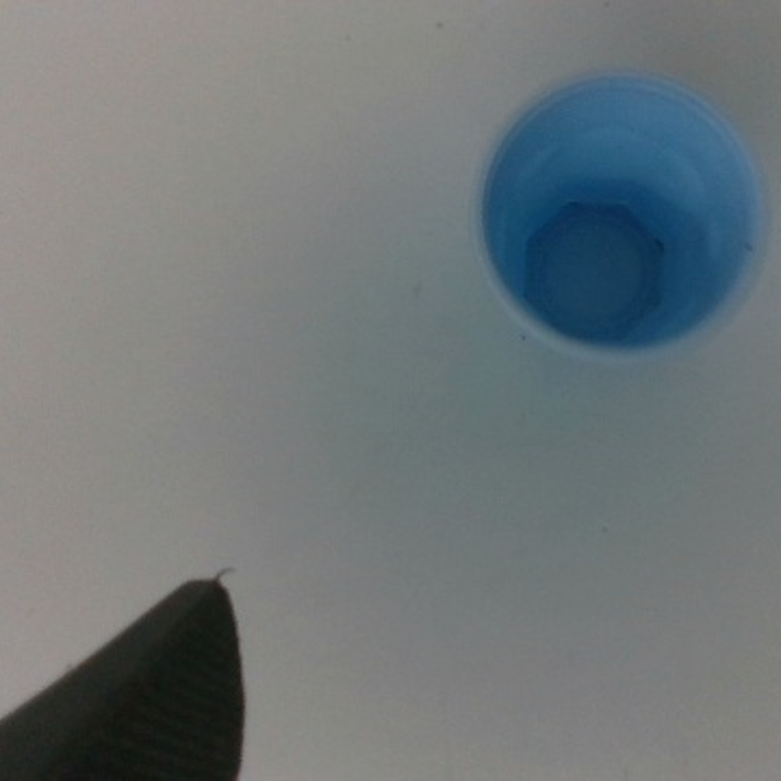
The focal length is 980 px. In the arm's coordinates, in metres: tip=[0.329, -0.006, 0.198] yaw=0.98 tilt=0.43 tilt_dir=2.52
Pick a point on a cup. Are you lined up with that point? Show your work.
Cup: at (621, 215)
Spot straight below the gripper: (525, 513)
Offset right in the image ≈ 0.034 m
Offset up in the image ≈ 0.093 m
Image right, in the arm's axes = (cos(yaw), sin(yaw)) = (cos(0.98), sin(0.98)) = (0.557, 0.830)
Image up, in the arm's axes = (-sin(yaw), cos(yaw)) = (-0.830, 0.557)
Move = offset right × image right + offset up × image up = 0.034 × (0.557, 0.830) + 0.093 × (-0.830, 0.557) = (-0.058, 0.080) m
Goal = tip + move = (0.329, -0.006) + (-0.058, 0.080) = (0.271, 0.074) m
Distance to move = √((-0.058)² + 0.080²) = 0.099 m
Lined up (within 0.02 m)? 0.099 ≥ 0.02, so no
